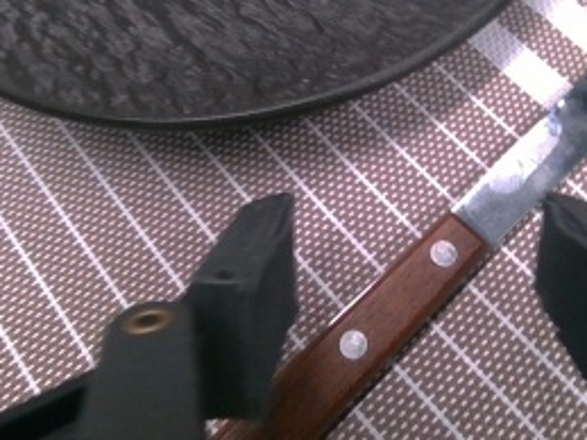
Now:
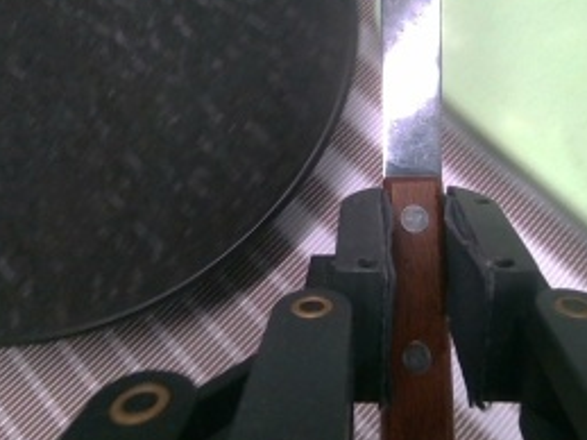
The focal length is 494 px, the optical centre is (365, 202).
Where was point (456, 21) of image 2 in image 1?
out of view
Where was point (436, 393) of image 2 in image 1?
on the gripper
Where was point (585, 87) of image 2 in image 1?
out of view
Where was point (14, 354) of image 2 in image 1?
[159, 174]
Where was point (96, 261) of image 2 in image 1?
[278, 51]
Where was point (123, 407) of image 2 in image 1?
on the gripper
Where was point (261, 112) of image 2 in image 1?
out of view
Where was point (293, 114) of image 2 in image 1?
out of view
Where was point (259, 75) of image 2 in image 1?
out of view
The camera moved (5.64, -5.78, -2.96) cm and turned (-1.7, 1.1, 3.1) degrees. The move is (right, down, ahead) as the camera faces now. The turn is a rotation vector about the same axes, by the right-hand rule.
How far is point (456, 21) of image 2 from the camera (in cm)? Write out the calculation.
Same point in image 1: out of view, so can't triangulate
Depth by eye: about 18.9 cm
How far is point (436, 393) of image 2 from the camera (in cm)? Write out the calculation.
Same point in image 1: it moves with the camera, so can't triangulate
Depth by eye: about 8.7 cm
